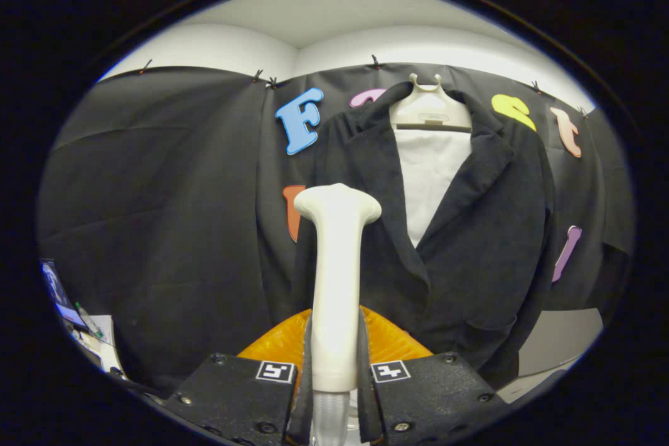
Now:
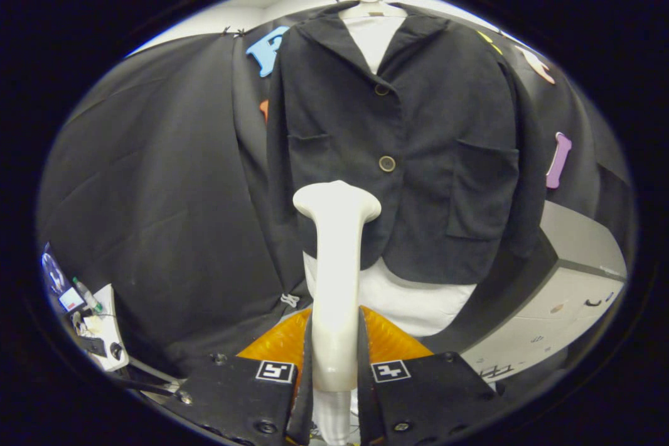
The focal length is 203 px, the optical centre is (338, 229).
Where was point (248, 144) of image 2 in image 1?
[266, 231]
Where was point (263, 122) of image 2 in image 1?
[284, 211]
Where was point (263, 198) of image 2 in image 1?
[274, 281]
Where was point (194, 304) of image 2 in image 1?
[194, 358]
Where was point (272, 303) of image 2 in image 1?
hidden
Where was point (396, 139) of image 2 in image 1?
[406, 299]
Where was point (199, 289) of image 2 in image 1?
[201, 347]
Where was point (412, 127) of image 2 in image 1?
[420, 292]
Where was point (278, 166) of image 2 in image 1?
[305, 290]
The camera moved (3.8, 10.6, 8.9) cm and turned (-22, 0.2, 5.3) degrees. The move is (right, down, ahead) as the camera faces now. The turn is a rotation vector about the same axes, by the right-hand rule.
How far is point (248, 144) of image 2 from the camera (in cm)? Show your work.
Match in image 1: (266, 231)
Lens distortion: too large to triangulate
Depth ≈ 68.8 cm
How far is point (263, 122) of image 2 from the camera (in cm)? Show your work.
Match in image 1: (284, 211)
Lens distortion: too large to triangulate
Depth ≈ 63.0 cm
